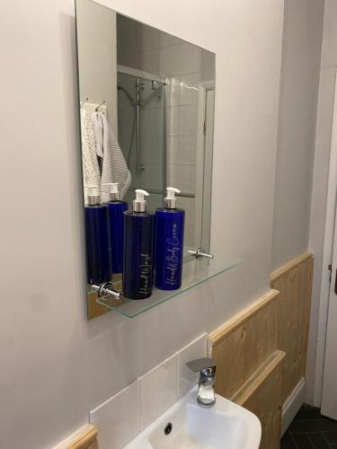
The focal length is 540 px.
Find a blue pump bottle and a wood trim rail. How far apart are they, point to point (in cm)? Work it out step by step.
Blue pump bottle: at (137, 250), depth ≈ 114.1 cm
Wood trim rail: at (242, 317), depth ≈ 171.2 cm
Difference across the image ≈ 38.5 cm
Depth difference = 171.2 − 114.1 = 57.1 cm
Straight-line distance = √(difference across the image² + depth difference²) = √(38.5² + 57.1²) = 68.9 cm
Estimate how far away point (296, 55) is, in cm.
202.2
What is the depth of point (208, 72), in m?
1.412
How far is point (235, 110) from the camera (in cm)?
153.7
